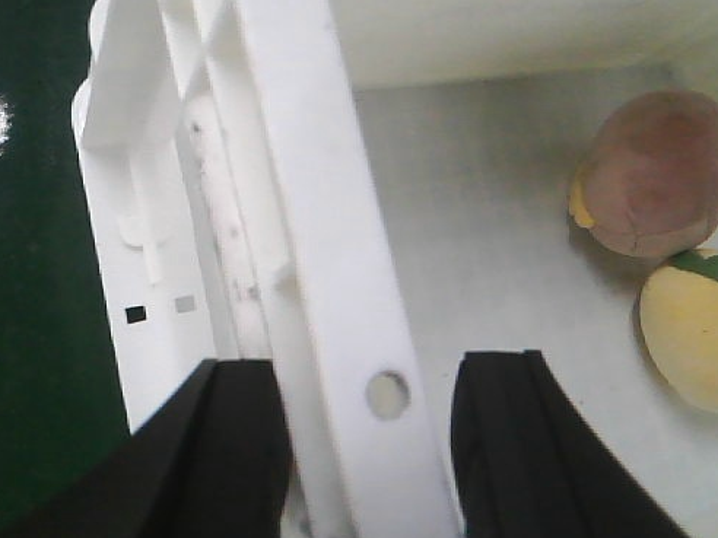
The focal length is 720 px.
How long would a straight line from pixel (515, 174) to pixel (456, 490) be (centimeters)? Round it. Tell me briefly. Pixel (515, 174) and pixel (456, 490) sit about 31 cm from each other.
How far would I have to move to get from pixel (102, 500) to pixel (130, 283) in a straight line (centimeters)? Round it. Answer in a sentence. In the real scene, pixel (102, 500) and pixel (130, 283) are separated by 27 cm, point to point.
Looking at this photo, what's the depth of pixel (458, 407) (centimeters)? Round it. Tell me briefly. The camera sees pixel (458, 407) at a depth of 10 cm.
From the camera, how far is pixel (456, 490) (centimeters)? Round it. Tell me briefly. Pixel (456, 490) appears at a camera distance of 9 cm.
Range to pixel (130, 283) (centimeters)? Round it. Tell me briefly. The camera's distance to pixel (130, 283) comes out to 34 cm.
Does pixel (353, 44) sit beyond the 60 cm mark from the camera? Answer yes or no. no
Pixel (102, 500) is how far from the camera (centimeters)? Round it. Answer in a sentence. Relative to the camera, pixel (102, 500) sits at a depth of 8 cm.
